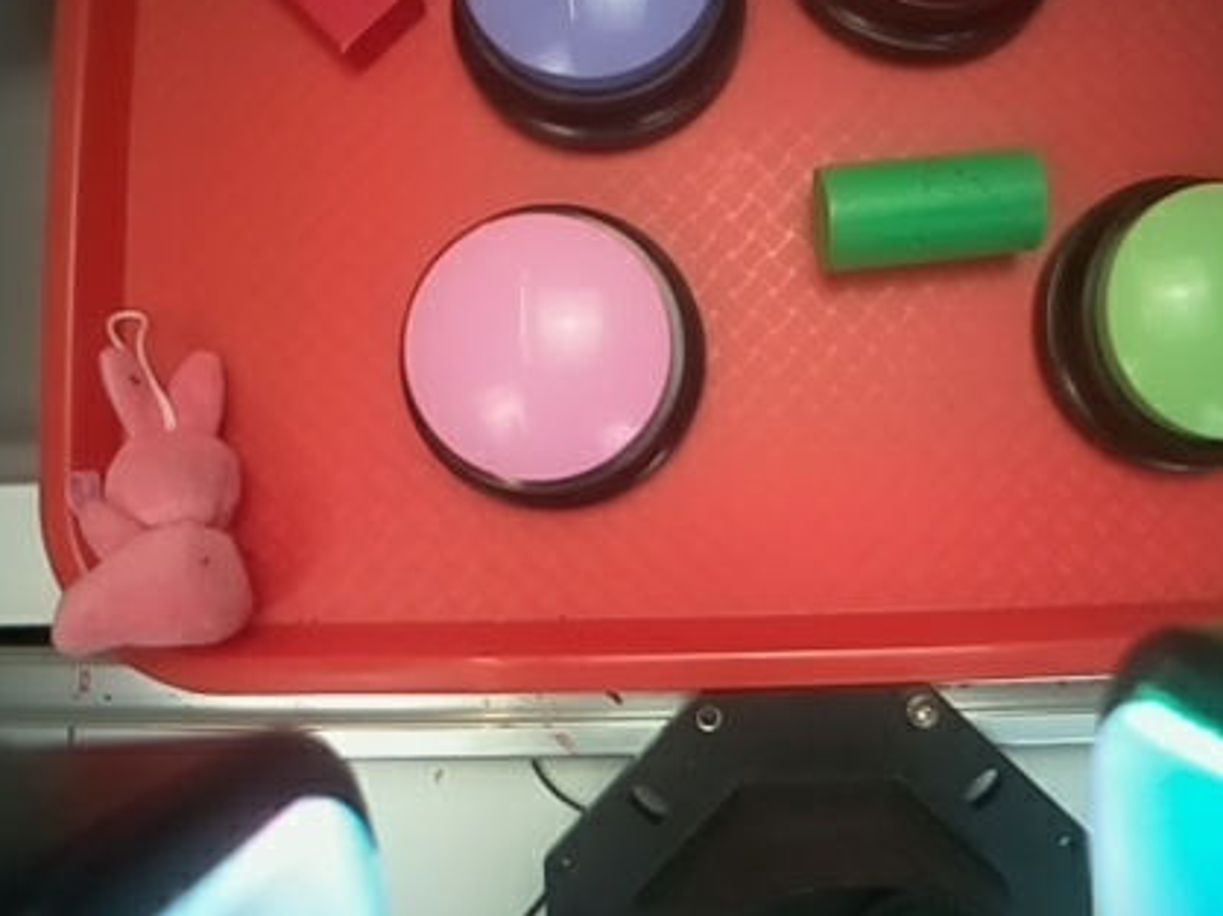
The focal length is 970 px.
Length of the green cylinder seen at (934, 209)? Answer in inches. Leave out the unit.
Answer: 2.5
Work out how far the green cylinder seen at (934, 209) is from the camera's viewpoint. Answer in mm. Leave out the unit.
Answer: 261
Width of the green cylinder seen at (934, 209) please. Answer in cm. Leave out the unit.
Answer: 2.9
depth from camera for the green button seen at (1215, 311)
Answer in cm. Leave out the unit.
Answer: 25.3
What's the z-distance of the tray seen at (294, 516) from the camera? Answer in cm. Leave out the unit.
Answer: 28.1
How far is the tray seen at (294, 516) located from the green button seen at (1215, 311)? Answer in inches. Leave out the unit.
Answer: 10.4
